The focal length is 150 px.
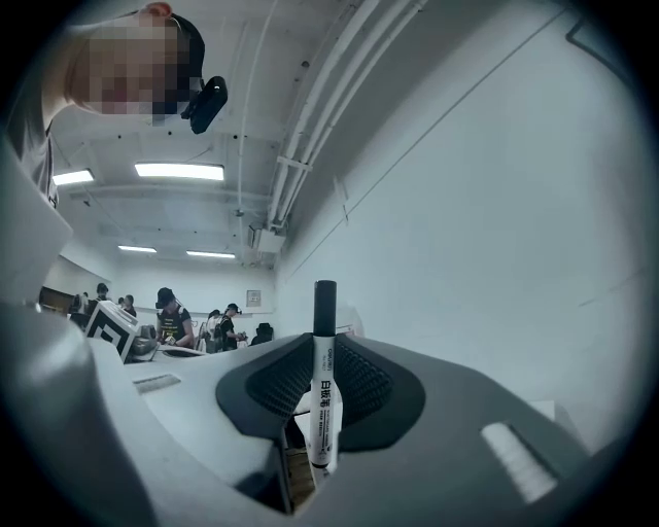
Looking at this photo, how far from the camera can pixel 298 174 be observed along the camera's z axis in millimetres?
1520

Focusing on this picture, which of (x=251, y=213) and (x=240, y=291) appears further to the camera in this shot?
(x=240, y=291)

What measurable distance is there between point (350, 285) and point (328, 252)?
515 millimetres

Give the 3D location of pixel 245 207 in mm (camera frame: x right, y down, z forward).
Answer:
(-1496, -959, 2512)

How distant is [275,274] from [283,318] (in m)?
1.481

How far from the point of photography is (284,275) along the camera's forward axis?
11.188 feet

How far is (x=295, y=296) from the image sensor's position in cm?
270.3

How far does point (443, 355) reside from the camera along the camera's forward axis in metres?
0.580

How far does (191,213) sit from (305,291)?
9.447 feet

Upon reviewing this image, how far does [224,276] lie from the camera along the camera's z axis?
154.94 inches

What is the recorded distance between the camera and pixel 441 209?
2.112 feet

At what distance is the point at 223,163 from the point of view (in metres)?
1.881

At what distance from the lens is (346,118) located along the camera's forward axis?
1455 mm

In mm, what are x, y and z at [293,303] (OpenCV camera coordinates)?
(-636, 763, 2719)

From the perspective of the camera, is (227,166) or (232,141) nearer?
(232,141)

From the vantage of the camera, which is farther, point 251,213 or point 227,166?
point 251,213

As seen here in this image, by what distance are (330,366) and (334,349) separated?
14 mm

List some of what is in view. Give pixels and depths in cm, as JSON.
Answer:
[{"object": "marker", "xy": [325, 339], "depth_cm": 10.4}]
